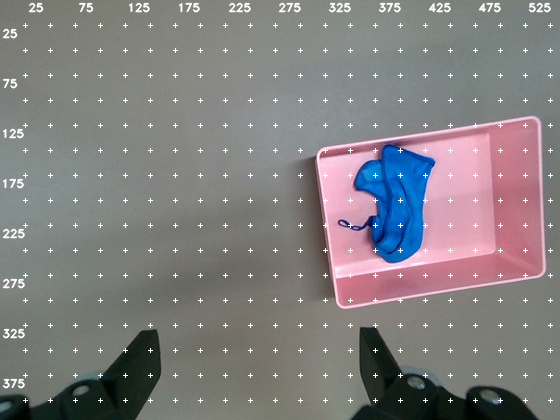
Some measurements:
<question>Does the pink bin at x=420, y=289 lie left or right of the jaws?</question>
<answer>Pretty sure it's right.</answer>
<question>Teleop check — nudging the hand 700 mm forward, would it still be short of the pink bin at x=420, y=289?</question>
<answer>no</answer>
